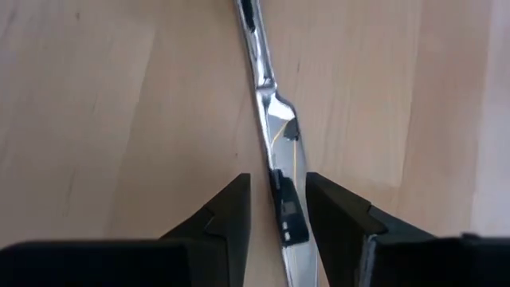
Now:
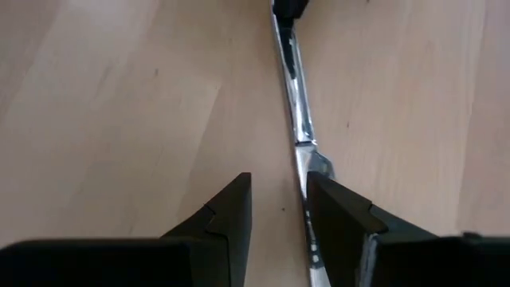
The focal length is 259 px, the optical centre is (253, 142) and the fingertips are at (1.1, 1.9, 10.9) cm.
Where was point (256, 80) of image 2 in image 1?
[200, 23]
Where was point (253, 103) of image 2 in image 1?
[197, 48]
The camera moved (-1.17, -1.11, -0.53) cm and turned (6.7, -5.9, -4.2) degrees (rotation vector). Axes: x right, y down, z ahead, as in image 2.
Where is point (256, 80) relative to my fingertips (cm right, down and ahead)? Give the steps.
Match in image 1: (200, 23)
Lens distortion: small
Corrected for the turn = (200, 23) rotated by (-6.7, 5.9, 4.2) degrees = (236, 57)
Shift in y = 57 - 80 = -23 px
Pixels from centre = 57 - 142 = -85 px
Depth = (focal length * move down - pixels from centre * move ahead) / shift = (259 * (-1.11) - (-85) * (-0.53)) / (-23) = (-287.49 - 45.05) / (-23) = -332.54 / (-23) = 14.5 cm
Right of the camera = (x - centre x) * depth / focal length = (256 - 253) * 14.5 / 259 = 0.2 cm
Down from the camera = (y - centre y) * depth / focal length = (80 - 142) * 14.5 / 259 = -3.5 cm
From the fingertips = (right, down, depth) - fingertips = (0.2, -3.5, 14.5) - (1.1, 1.9, 10.9) = (-0.9, -5.4, 3.6) cm
Between the fingers? no
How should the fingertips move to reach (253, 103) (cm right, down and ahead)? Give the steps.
Match in image 1: (197, 48)
Lens distortion: small
Corrected for the turn = (197, 48) rotated by (-6.7, 5.9, 4.2) degrees = (231, 79)
Shift in y = 79 - 103 = -24 px
Pixels from centre = 79 - 142 = -63 px
Depth = (focal length * move down - pixels from centre * move ahead) / shift = (259 * (-1.11) - (-63) * (-0.53)) / (-24) = (-287.49 - 33.39) / (-24) = -320.88 / (-24) = 13.4 cm
Right of the camera = (x - centre x) * depth / focal length = (253 - 253) * 13.4 / 259 = 0.0 cm
Down from the camera = (y - centre y) * depth / focal length = (103 - 142) * 13.4 / 259 = -2.0 cm
From the fingertips = (right, down, depth) - fingertips = (0.0, -2.0, 13.4) - (1.1, 1.9, 10.9) = (-1.1, -3.9, 2.5) cm
Between the fingers? no
